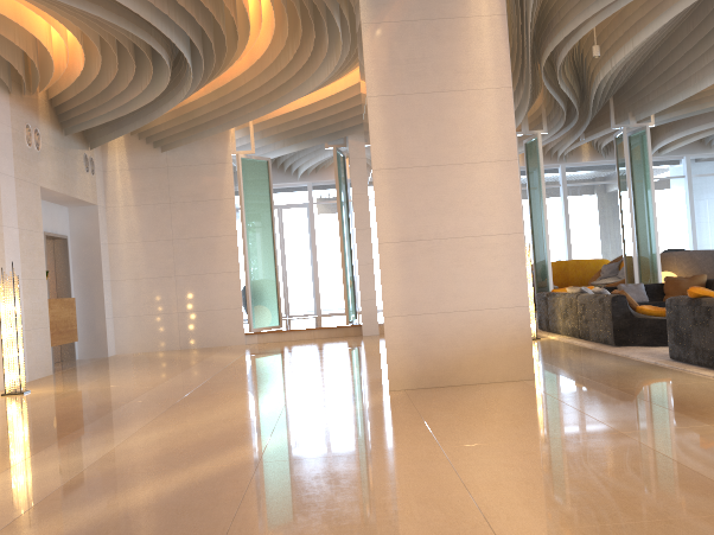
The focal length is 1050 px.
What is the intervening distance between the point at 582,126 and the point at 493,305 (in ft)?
39.1

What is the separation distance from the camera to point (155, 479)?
17.8 ft

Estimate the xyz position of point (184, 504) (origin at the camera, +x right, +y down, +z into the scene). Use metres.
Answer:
(-0.77, 1.06, 4.72)

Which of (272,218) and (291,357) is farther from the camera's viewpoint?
(272,218)

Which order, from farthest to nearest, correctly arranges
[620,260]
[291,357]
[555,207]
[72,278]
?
[555,207] → [620,260] → [72,278] → [291,357]

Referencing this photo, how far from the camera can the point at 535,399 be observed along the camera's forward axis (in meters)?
7.55

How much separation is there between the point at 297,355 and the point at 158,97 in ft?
13.3

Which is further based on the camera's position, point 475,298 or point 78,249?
point 78,249

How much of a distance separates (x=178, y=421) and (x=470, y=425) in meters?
2.47

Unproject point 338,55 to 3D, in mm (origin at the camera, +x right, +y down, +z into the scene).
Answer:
(-209, -2426, 12006)

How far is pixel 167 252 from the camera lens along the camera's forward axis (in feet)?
61.4

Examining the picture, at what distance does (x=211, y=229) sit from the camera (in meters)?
18.7

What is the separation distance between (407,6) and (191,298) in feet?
35.1

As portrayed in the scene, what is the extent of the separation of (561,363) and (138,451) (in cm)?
498

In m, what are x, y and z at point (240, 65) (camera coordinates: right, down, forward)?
(-1.60, -2.77, 14.48)

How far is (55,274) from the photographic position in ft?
58.3

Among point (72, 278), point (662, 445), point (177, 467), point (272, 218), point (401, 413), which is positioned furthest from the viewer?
point (272, 218)

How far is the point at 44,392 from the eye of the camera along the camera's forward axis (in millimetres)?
11634

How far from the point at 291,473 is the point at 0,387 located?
8042 millimetres

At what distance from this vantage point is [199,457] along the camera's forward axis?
6.07 metres

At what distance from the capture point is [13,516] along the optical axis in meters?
4.76

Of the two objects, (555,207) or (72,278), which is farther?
(555,207)

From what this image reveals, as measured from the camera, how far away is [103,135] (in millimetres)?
16926
